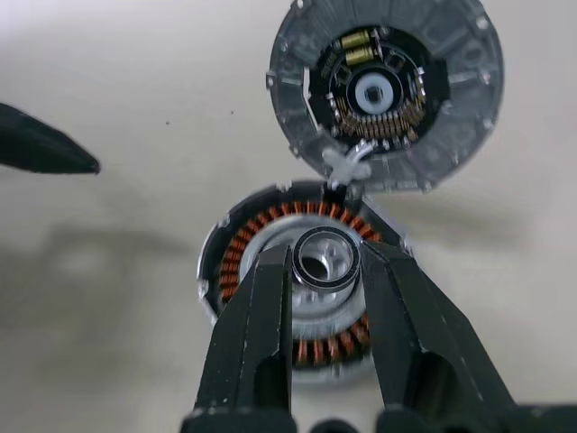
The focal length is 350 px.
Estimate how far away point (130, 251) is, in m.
0.180
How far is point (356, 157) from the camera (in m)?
0.146
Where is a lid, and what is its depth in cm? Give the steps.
Location: (385, 87)
Endpoints: (271, 95), (500, 95)
Apparent size = 500 − 271 = 229 px
Actual size ≈ 8.2 cm
Depth = focal length × actual size / apparent size = 350 × 8.2 / 229 = 12.5 cm
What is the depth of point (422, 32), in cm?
11.5
